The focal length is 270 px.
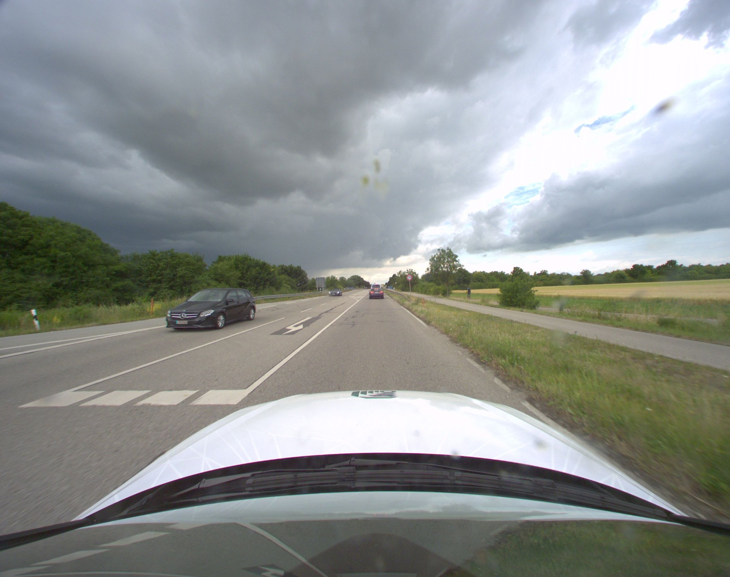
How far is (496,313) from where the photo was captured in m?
14.9

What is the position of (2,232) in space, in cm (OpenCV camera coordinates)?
(-2595, -377, 1928)

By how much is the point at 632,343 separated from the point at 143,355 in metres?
11.9

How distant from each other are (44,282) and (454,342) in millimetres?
27654

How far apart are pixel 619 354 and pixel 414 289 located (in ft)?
197

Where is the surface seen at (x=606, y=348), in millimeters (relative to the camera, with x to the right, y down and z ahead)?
(5072, 1313, 5871)

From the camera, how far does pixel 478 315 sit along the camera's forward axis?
1278 cm

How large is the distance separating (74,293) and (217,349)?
2368cm

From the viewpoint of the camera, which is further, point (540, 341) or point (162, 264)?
point (162, 264)

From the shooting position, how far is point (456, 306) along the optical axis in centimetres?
2003

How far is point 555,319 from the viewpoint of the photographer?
38.7ft

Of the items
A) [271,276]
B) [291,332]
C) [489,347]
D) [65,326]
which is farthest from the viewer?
[271,276]

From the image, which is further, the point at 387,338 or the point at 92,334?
the point at 92,334

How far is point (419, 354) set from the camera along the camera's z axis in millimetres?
6129

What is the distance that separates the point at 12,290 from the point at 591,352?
3041 cm

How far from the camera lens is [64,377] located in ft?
15.9

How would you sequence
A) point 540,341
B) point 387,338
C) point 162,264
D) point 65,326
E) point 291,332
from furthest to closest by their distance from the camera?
point 162,264 → point 65,326 → point 291,332 → point 387,338 → point 540,341

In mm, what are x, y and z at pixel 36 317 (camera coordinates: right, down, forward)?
(-14923, 1330, 12208)

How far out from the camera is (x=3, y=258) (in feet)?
64.1

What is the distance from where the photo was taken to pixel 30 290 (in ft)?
60.2

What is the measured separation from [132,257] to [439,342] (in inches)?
1302

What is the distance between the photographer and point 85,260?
72.7 ft

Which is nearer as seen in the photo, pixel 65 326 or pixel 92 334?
pixel 92 334
